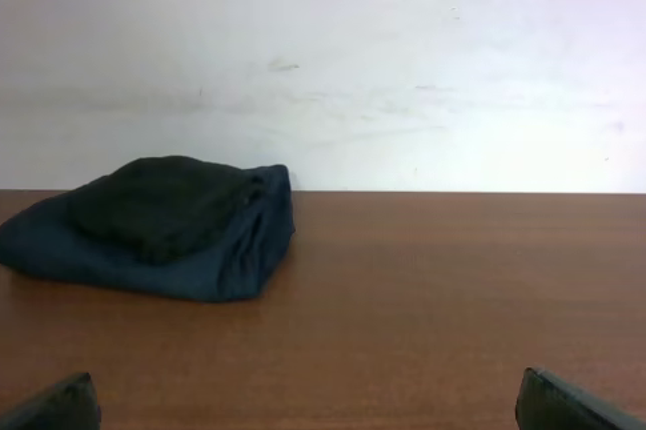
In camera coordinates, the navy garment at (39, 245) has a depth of 40.9 cm.
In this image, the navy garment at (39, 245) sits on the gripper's left.
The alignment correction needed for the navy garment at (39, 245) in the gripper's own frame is 25.8 cm to the left and 11.2 cm down.
